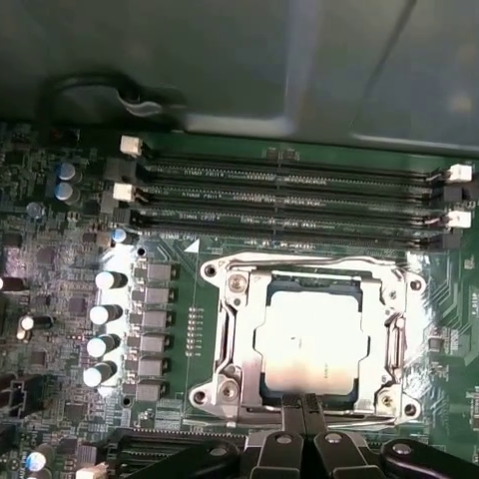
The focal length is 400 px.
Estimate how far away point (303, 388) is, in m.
0.168
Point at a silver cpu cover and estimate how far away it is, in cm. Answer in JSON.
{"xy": [308, 323], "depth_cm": 17.0}
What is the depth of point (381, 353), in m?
0.172
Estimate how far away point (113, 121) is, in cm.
17.9
